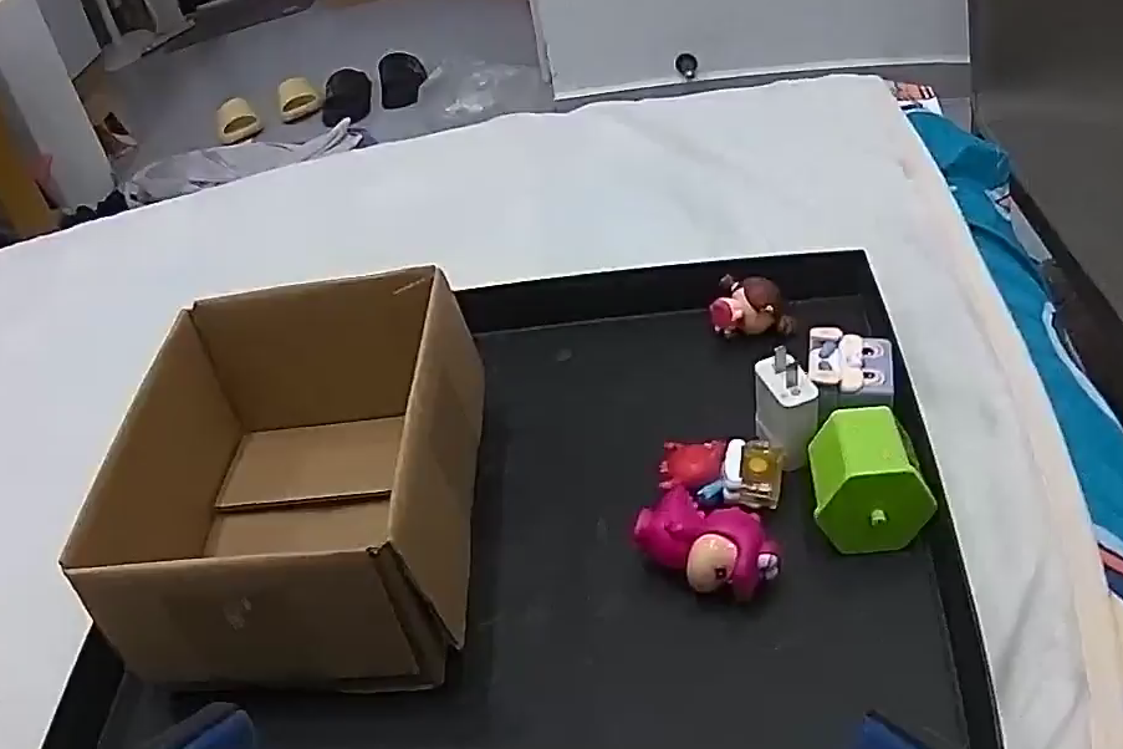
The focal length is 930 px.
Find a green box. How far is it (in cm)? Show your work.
Pixel: (873, 503)
Endpoints: (831, 416), (894, 550)
Apparent span = √((894 - 831)² + (550 - 416)²) = 148 px
Actual span ≈ 6.8 cm
Distance from the camera = focal length × actual span / apparent span = 930 × 6.8 / 148 = 42.7 cm
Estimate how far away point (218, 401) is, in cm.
50.8
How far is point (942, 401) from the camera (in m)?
0.46
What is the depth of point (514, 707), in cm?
39.1
